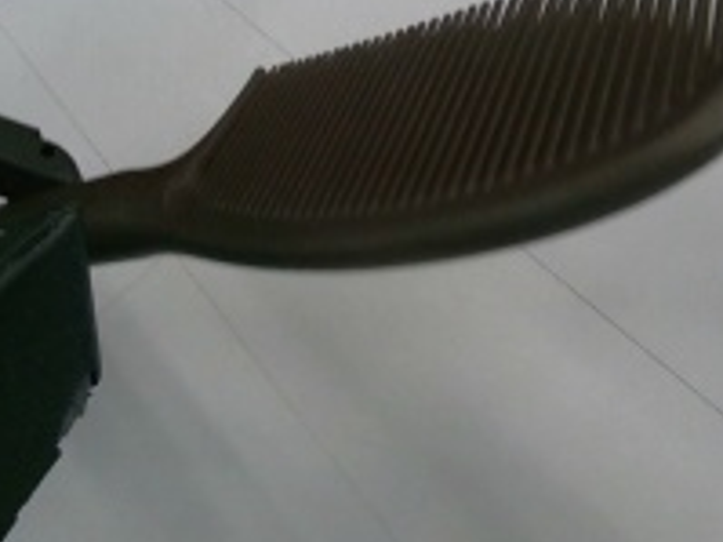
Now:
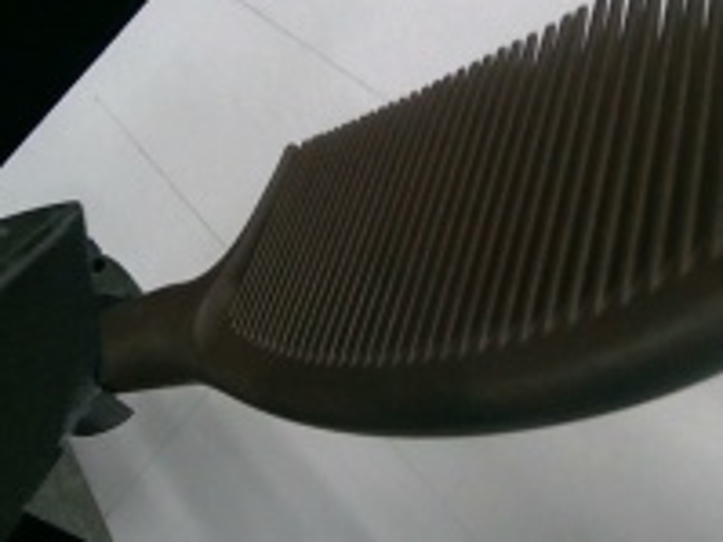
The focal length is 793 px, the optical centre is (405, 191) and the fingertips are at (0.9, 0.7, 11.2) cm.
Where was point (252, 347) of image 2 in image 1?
[226, 214]
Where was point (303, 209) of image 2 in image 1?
[274, 116]
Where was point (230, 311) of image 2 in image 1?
[199, 189]
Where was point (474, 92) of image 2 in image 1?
[448, 35]
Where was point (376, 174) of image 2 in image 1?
[352, 91]
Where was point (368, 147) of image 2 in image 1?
[344, 71]
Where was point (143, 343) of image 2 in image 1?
[103, 215]
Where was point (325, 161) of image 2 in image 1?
[297, 82]
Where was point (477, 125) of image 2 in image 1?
[449, 58]
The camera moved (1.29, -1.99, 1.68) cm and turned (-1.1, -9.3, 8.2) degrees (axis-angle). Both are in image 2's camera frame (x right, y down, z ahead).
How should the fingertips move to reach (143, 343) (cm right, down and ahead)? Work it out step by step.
In image 1: (103, 215)
Lens distortion: small
Corrected for the turn = (103, 215) rotated by (1.1, 9.3, -8.2) degrees = (248, 231)
Shift in y = 231 − 343 = -112 px
Pixels from centre = 231 − 191 = 40 px
Depth = (focal length × move down − pixels from centre × move ahead) ÷ shift = (793 × (-1.99) − 40 × 1.68) ÷ (-112) = (-1578.07 − 67.2) ÷ (-112) = -1645.27 ÷ (-112) = 14.7 cm
Right of the camera = (x − centre x) × depth ÷ focal length = (143 − 405) × 14.7 ÷ 793 = -4.9 cm
Down from the camera = (y − centre y) × depth ÷ focal length = (343 − 191) × 14.7 ÷ 793 = 2.8 cm
Offset = (right, down, depth) − fingertips = (-4.9, 2.8, 14.7) − (0.9, 0.7, 11.2) = (-5.8, 2.1, 3.5) cm
Between the fingers? no
